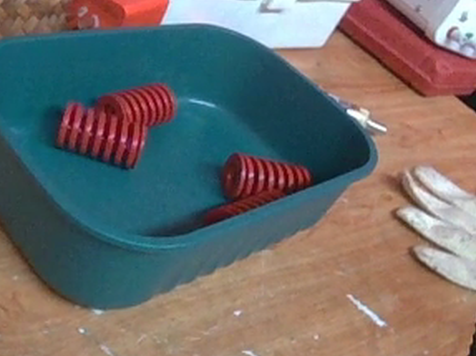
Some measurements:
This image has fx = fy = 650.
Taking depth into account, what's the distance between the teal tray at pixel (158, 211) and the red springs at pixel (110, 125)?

around 2.3 inches

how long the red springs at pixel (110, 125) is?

around 2.1 inches

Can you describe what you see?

I see a dark teal plastic tub holding several red coil springs on a wooden table, with part of a pale glove-like item to the right and some boxes or containers behind it.

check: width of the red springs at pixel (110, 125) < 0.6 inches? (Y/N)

N

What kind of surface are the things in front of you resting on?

They are on a brown wooden tabletop with some pale marks on it.

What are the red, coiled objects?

Coil springs

